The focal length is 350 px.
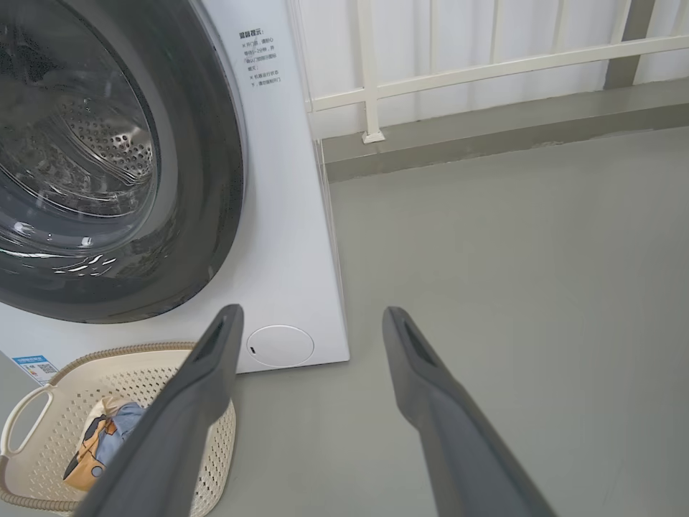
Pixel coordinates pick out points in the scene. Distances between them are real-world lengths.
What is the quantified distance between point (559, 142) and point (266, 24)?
108.7cm

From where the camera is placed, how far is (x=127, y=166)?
0.396 m

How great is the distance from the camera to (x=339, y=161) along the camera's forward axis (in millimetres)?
1088

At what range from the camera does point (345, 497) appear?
1.408 ft

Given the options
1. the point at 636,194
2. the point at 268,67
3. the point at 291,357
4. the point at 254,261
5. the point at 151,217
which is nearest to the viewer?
the point at 268,67

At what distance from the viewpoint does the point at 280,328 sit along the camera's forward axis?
512 millimetres

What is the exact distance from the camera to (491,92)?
1.237 m

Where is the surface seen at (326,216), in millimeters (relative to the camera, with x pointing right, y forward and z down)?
(-22, 428, -51)

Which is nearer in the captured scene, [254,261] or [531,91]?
[254,261]

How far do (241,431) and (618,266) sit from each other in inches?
27.75

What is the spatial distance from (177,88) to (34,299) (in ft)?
1.127

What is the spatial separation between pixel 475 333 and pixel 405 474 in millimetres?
253

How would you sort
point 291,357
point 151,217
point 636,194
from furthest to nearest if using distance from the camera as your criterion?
point 636,194 > point 291,357 > point 151,217

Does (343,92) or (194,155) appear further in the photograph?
(343,92)

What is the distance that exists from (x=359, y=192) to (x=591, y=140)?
695 mm

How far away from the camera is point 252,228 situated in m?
0.409

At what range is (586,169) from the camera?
38.18 inches

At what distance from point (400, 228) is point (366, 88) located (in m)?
0.498

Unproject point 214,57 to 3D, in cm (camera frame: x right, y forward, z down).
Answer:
(-10.2, 26.3, -15.8)

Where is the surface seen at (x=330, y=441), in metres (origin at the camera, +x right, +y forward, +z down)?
(-0.020, 0.487, 0.253)

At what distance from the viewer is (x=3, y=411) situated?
0.577m

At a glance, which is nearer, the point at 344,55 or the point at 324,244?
the point at 324,244

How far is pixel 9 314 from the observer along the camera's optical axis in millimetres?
456
